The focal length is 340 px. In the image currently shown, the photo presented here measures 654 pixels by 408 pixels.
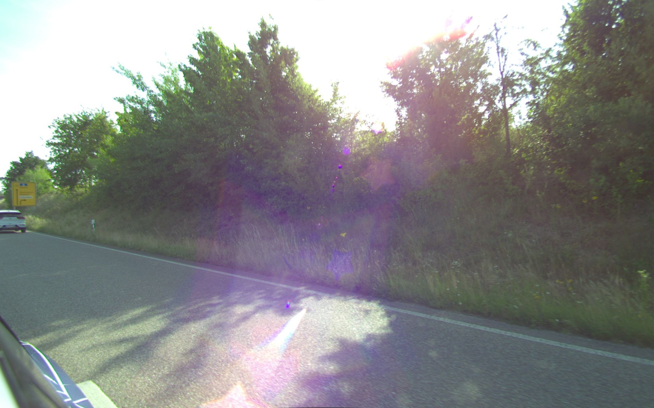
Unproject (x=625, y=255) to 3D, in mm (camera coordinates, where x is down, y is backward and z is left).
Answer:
(945, -6226, -5569)

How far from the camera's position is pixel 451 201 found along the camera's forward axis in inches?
387

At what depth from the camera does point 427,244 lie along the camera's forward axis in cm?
860

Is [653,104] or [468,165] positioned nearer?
[653,104]

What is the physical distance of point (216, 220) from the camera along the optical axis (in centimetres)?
1640

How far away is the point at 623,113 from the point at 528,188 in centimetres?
285

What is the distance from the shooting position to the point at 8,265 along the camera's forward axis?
9.61 m

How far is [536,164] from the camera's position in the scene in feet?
30.5

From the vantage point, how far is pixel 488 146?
9.59 m

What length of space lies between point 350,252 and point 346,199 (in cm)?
257

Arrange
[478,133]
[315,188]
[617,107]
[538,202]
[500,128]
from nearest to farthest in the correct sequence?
1. [617,107]
2. [538,202]
3. [500,128]
4. [478,133]
5. [315,188]

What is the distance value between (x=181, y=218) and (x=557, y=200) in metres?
16.9

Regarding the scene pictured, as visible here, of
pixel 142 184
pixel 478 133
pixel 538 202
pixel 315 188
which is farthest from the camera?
pixel 142 184

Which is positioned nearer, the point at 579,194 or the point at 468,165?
the point at 579,194

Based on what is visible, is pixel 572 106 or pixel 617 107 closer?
pixel 617 107

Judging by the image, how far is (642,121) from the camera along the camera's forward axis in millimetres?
6803

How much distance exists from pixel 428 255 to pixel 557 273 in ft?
8.83

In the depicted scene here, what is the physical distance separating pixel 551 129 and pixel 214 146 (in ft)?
41.5

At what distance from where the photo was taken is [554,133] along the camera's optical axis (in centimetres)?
840

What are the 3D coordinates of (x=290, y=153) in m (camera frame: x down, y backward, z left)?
(-1.98, -13.94, 1.29)

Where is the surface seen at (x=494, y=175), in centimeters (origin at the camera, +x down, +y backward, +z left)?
(-73, -929, -470)

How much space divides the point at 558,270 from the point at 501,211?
228 cm

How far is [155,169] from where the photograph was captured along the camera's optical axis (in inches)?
744
